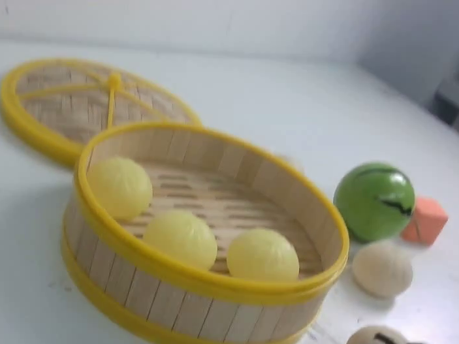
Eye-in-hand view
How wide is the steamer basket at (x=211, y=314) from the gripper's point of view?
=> 194 mm.
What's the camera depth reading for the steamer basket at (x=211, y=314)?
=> 392 mm.
